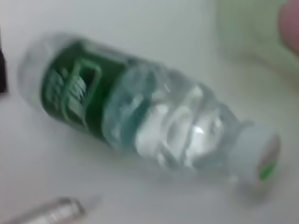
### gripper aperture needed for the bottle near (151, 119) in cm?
5.6 cm

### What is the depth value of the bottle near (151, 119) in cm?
32.1 cm

